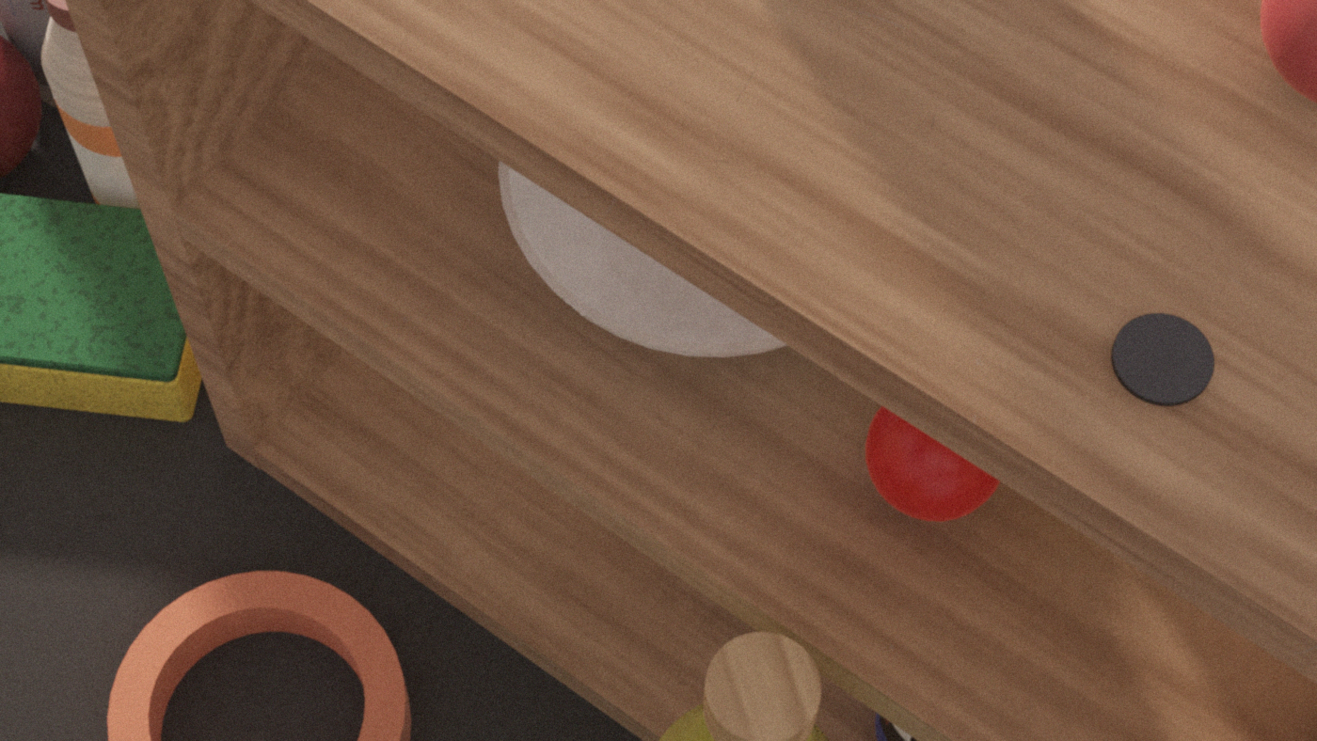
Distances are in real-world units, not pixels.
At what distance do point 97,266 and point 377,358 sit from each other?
0.221 m

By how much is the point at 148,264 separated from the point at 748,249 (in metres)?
0.423

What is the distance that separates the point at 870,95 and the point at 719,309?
0.174 metres

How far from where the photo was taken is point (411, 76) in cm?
51.2

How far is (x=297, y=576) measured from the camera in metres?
0.811

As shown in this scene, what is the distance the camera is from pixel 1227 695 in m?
0.622

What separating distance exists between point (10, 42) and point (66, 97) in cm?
9.4

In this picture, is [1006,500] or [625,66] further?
[1006,500]

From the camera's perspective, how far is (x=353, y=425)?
2.780 feet

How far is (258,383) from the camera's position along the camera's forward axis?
0.812 m

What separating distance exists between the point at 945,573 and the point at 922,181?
0.175 meters

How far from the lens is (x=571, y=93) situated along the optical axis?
1.657ft

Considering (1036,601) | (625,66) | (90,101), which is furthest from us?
(90,101)

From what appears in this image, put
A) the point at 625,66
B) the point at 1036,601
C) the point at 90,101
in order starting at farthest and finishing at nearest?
the point at 90,101 → the point at 1036,601 → the point at 625,66

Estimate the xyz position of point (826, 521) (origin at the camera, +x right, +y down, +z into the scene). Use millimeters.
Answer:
(48, 43, 645)

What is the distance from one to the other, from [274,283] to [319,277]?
0.015m

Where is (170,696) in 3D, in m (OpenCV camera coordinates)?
(-0.177, 0.119, 0.814)

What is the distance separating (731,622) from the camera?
2.667ft

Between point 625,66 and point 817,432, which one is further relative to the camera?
point 817,432

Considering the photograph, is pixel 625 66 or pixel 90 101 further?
pixel 90 101

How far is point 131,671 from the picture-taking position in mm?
793

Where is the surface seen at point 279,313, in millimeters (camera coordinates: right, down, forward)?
(-135, -20, 795)

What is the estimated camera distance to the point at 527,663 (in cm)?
82.2
